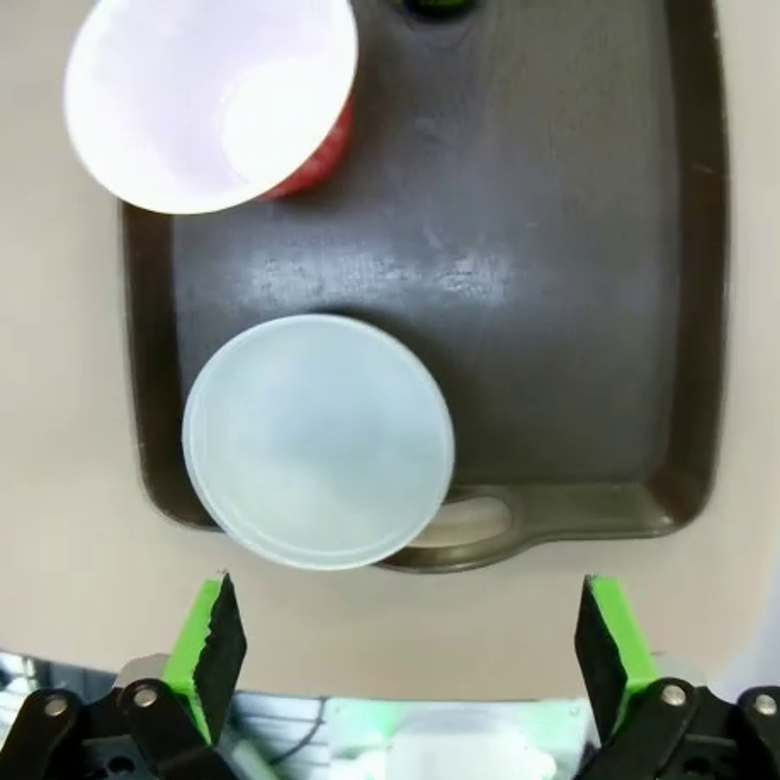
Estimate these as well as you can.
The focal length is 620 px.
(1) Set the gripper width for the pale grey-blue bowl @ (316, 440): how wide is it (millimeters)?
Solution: It's about 117 millimeters across.
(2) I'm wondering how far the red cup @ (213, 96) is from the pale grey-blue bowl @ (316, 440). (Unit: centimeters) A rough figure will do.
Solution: Around 16 centimeters.
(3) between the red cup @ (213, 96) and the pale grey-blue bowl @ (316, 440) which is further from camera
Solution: The pale grey-blue bowl, I'd say.
